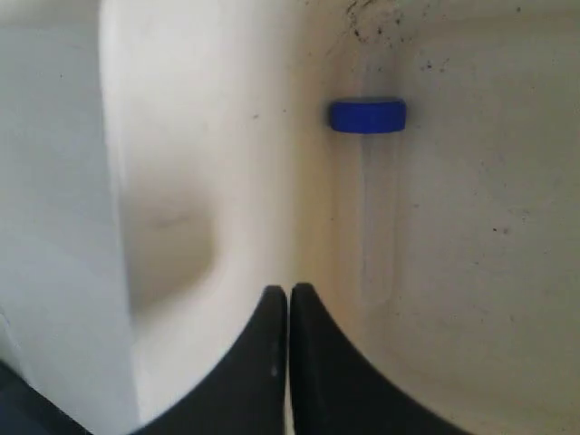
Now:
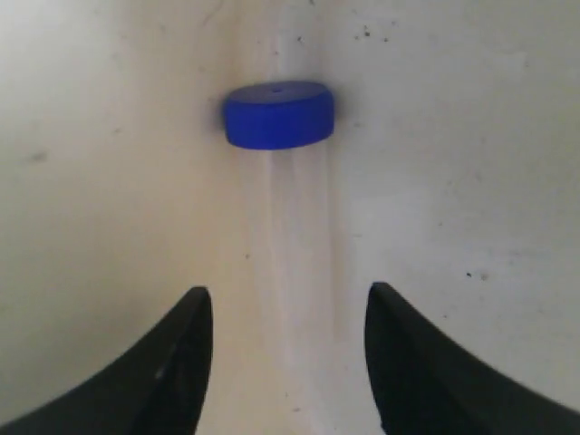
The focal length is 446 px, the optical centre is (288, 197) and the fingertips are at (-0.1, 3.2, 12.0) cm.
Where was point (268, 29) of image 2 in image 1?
[360, 62]
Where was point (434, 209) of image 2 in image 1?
[471, 182]
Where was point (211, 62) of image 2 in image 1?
[327, 79]
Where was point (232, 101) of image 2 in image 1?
[338, 103]
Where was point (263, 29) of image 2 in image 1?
[359, 62]
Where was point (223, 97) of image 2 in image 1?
[331, 101]
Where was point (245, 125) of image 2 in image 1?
[351, 117]
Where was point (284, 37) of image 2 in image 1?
[369, 68]
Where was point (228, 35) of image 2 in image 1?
[339, 63]
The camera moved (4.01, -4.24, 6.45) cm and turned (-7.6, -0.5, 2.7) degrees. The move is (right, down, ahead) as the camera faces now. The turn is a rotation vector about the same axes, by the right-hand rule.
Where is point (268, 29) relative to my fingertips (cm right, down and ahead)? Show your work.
In image 1: (360, 62)
Lens distortion: small
With the camera's turn undone = (360, 62) rotated by (7.6, 0.5, -2.7) degrees = (360, -10)
Disparity in x = 360 - 268 = 92 px
Pixels from centre = 360 - 288 = 72 px
Depth = (focal length * move right - pixels from centre * move ahead) / disparity = (446 * 4.01 - 72 * 6.45) / 92 = (1788.46 - 464.4) / 92 = 1324.06 / 92 = 14.4 cm
Right of the camera = (x - centre x) * depth / focal length = (268 - 288) * 14.4 / 446 = -0.6 cm
Down from the camera = (y - centre y) * depth / focal length = (29 - 197) * 14.4 / 446 = -5.4 cm
Offset = (right, down, depth) - fingertips = (-0.6, -5.4, 14.4) - (-0.1, 3.2, 12.0) = (-0.5, -8.6, 2.4) cm
Between the fingers? no
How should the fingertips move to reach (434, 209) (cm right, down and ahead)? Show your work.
In image 1: (471, 182)
Lens distortion: small
With the camera's turn undone = (471, 182) rotated by (7.6, 0.5, -2.7) degrees = (476, 113)
Disparity in y = 113 - 209 = -96 px
Pixels from centre = 113 - 197 = -84 px
Depth = (focal length * move down - pixels from centre * move ahead) / disparity = (446 * (-4.24) - (-84) * 6.45) / (-96) = (-1891.04 - (-541.8)) / (-96) = -1349.24 / (-96) = 14.1 cm
Right of the camera = (x - centre x) * depth / focal length = (434 - 288) * 14.1 / 446 = 4.6 cm
Down from the camera = (y - centre y) * depth / focal length = (209 - 197) * 14.1 / 446 = 0.4 cm
Offset = (right, down, depth) - fingertips = (4.6, 0.4, 14.1) - (-0.1, 3.2, 12.0) = (4.7, -2.8, 2.1) cm
Between the fingers? no
